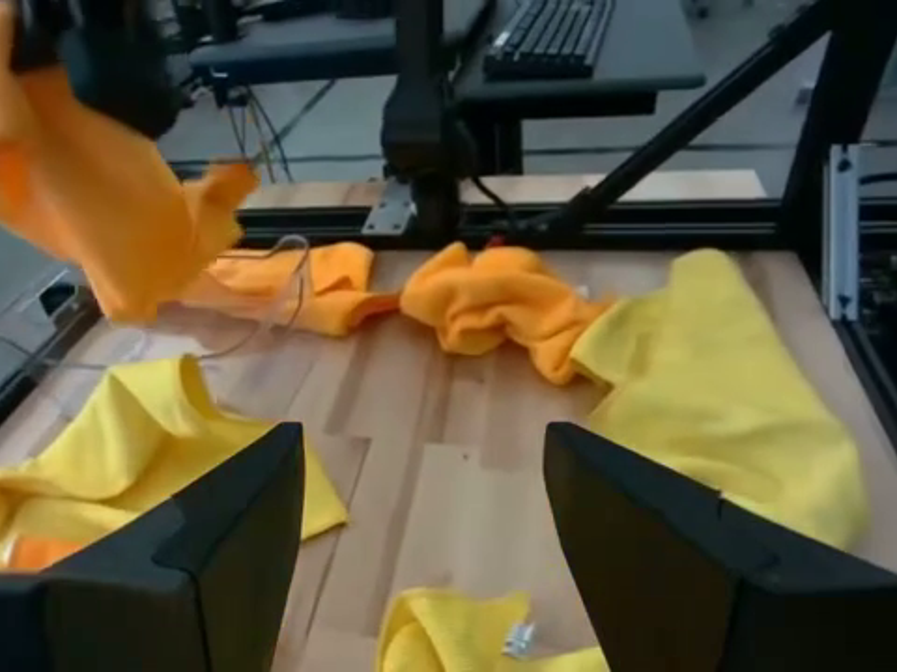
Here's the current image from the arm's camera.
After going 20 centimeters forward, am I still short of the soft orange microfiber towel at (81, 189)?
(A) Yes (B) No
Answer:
A
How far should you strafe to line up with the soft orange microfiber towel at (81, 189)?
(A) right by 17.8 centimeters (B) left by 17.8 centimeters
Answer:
B
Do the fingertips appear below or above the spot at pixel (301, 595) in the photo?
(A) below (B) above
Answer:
B
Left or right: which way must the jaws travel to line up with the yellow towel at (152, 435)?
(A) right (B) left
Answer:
B
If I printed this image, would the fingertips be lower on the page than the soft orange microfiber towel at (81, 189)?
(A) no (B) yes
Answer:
B
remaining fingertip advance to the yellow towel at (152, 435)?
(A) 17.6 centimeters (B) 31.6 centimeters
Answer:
B
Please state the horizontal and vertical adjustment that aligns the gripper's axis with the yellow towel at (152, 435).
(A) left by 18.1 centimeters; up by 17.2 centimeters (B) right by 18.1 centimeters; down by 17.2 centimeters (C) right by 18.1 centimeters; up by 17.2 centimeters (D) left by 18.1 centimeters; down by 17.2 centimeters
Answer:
D
